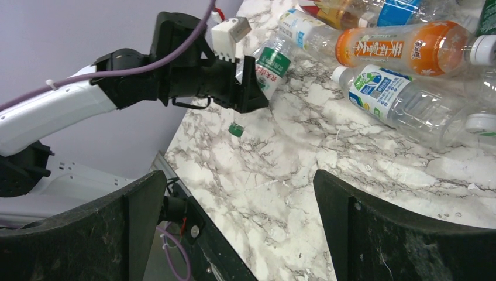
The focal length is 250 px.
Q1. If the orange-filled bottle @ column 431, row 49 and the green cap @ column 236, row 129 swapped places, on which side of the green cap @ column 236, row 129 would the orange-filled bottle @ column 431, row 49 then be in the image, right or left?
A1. left

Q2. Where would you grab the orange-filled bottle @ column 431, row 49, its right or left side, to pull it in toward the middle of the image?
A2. left

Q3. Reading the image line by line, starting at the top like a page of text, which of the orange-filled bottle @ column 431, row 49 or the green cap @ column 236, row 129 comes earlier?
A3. the orange-filled bottle

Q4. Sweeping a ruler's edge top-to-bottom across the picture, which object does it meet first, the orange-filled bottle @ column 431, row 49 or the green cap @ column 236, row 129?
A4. the orange-filled bottle

